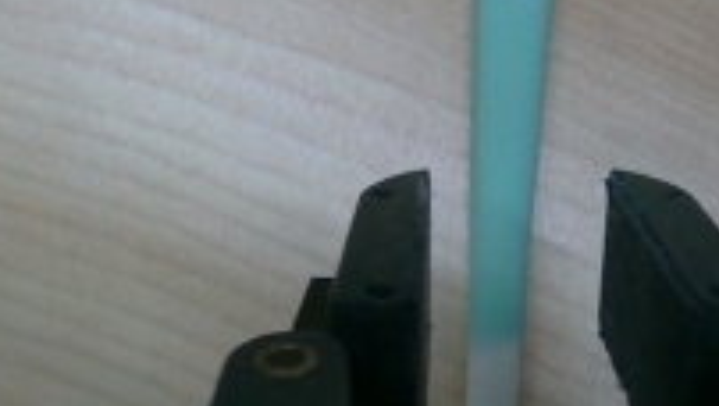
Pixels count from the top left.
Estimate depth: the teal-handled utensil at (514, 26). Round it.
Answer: 14cm
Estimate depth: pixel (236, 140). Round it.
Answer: 15cm
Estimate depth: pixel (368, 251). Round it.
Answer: 8cm
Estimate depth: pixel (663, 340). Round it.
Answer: 8cm
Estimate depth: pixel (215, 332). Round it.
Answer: 15cm
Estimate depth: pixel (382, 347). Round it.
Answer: 8cm
